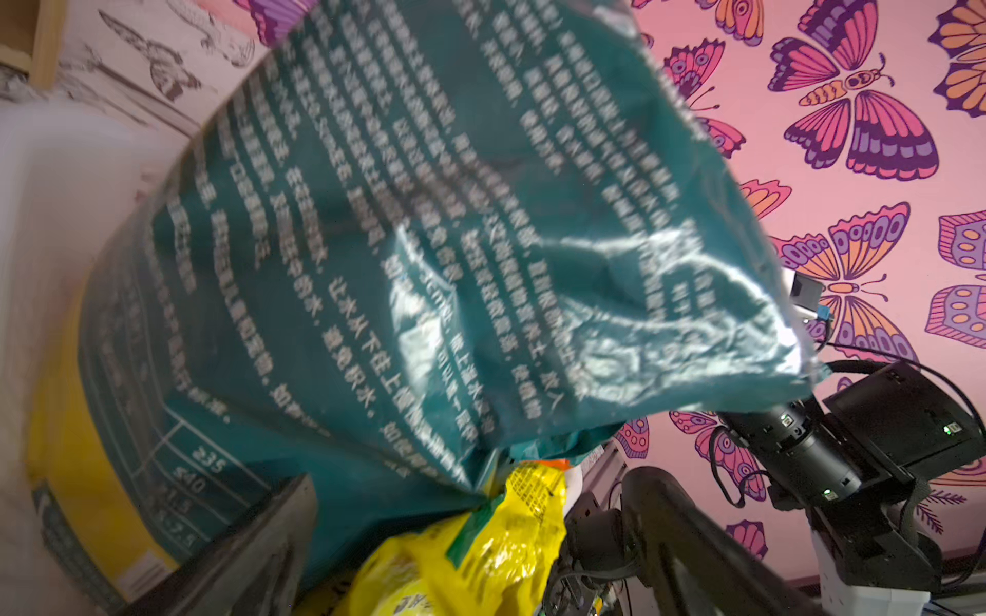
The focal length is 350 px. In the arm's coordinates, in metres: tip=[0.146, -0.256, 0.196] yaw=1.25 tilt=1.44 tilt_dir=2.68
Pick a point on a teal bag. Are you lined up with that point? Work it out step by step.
Teal bag: pixel (447, 260)
Going straight down, the gripper lands at: (470, 500)
Error right in the image ≈ -0.045 m
Error up in the image ≈ 0.029 m
Image right, in the arm's axes = (cos(yaw), sin(yaw)) = (cos(1.25), sin(1.25)) = (0.315, 0.949)
Image up, in the arm's axes = (-sin(yaw), cos(yaw)) = (-0.949, 0.315)
Move = error right × image right + error up × image up = -0.045 × (0.315, 0.949) + 0.029 × (-0.949, 0.315) = (-0.042, -0.034) m
New position = tip + move = (0.146, -0.256) + (-0.042, -0.034) = (0.104, -0.290) m
Length of the move = √((-0.042)² + (-0.034)²) = 0.054 m
Lined up (within 0.02 m)? 0.054 ≥ 0.02, so no
